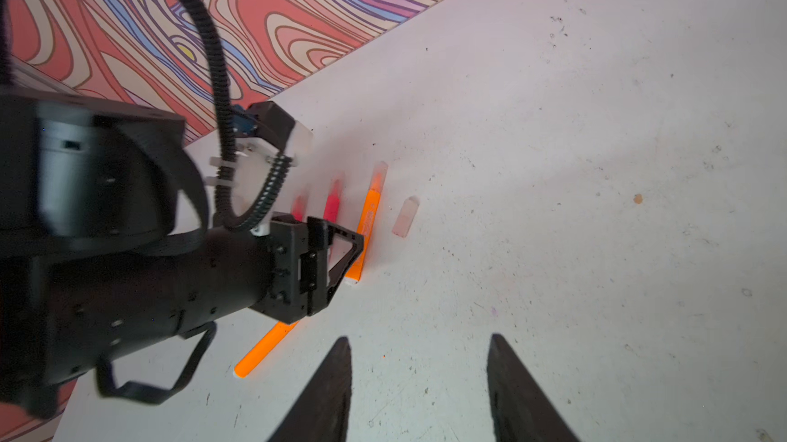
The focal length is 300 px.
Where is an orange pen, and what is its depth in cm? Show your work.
Position in the image: (372, 200)
Edge pixels: (353, 279), (382, 162)
Size in pixels = sqrt((382 - 353)**2 + (279 - 162)**2) = 121 px
Physical size ~ 13.5 cm
Distance = focal length * physical size / size in pixels = 300 * 13.5 / 121 = 33.5 cm
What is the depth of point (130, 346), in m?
0.152
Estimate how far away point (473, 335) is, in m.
0.246
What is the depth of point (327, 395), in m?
0.070
